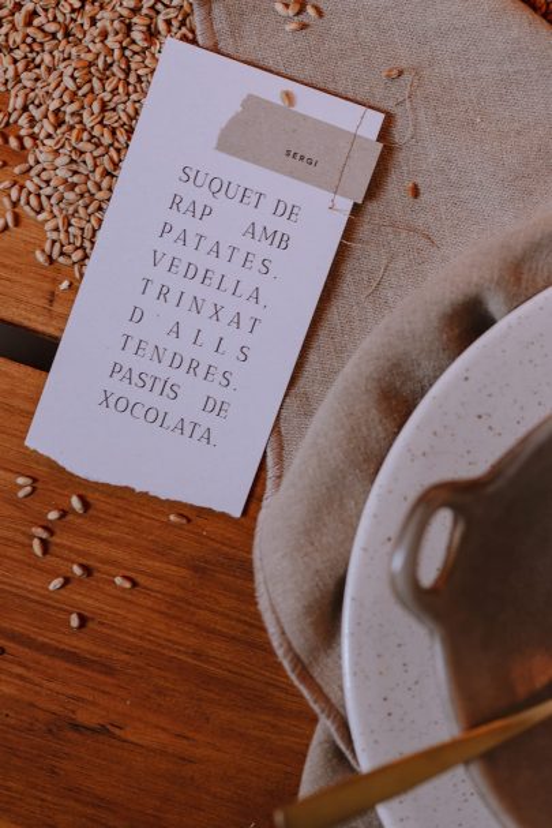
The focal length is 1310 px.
the bowl handle at <415, 543> longest visible dimension = 4 centimeters
